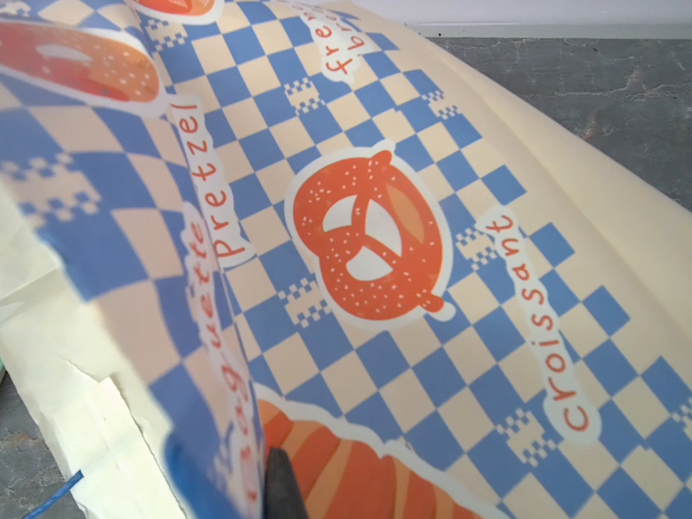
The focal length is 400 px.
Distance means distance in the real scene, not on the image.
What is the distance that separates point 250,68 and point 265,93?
14mm

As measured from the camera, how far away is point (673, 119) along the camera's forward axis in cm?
41.2

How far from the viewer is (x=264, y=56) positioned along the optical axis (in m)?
0.184

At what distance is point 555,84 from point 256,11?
33.5 cm

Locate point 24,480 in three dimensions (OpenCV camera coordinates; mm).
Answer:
(-258, 168, 285)

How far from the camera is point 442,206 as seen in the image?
0.633ft

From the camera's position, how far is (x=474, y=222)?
0.635 ft

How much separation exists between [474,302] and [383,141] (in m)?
0.077

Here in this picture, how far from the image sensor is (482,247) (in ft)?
0.620

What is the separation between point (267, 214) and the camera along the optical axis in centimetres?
16.0

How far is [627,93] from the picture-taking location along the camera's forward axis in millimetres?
424

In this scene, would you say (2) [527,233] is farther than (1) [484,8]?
No

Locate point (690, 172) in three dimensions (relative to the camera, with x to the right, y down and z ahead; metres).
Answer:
(0.269, -0.067, 0.392)

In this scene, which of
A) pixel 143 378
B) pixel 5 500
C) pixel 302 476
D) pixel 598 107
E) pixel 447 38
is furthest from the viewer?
pixel 447 38

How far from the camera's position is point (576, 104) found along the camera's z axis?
41.9 cm

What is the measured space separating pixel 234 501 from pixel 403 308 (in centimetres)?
10.7

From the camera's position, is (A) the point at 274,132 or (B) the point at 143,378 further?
(A) the point at 274,132

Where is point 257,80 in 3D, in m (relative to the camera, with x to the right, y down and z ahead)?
(-0.041, -0.077, 0.178)

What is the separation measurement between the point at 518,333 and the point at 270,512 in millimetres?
124

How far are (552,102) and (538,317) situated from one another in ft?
1.027

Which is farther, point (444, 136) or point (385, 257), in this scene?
point (444, 136)

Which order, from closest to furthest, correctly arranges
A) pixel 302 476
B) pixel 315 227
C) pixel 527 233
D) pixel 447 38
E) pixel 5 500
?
1. pixel 302 476
2. pixel 315 227
3. pixel 527 233
4. pixel 5 500
5. pixel 447 38

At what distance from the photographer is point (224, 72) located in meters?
0.171
